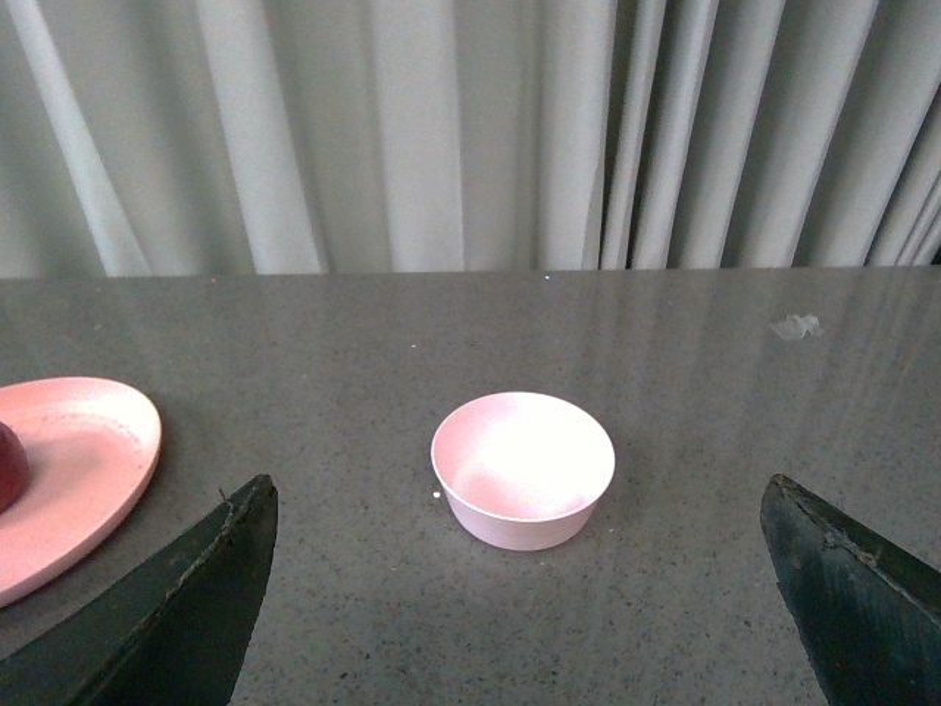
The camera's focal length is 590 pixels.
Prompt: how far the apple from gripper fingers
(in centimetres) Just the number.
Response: 44.8

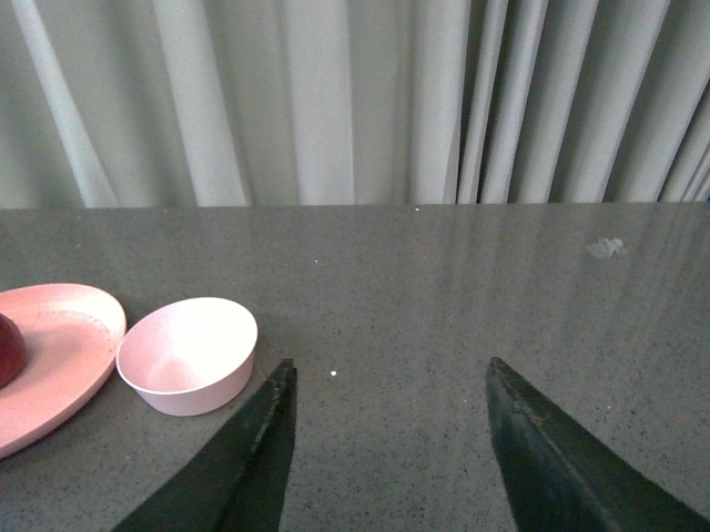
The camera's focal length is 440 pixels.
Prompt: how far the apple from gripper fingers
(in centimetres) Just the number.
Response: 44.6

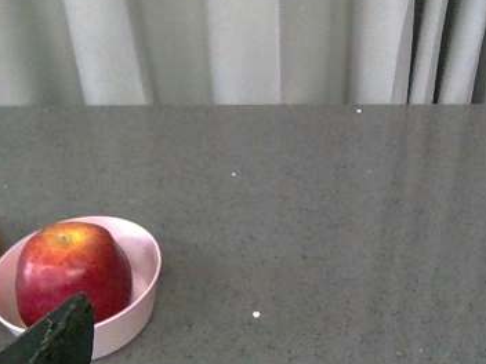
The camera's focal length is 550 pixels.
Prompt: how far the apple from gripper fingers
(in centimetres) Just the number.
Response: 29.7

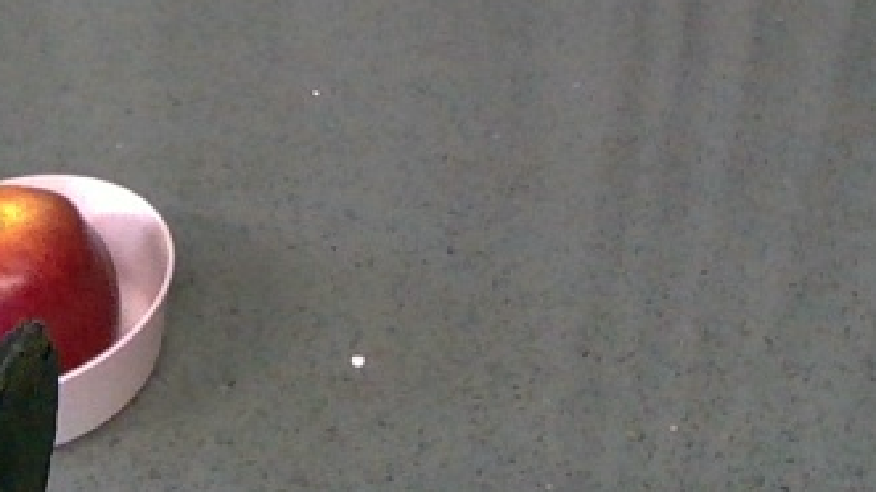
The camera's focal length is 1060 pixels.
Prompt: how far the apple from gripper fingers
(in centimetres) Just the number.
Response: 29.8

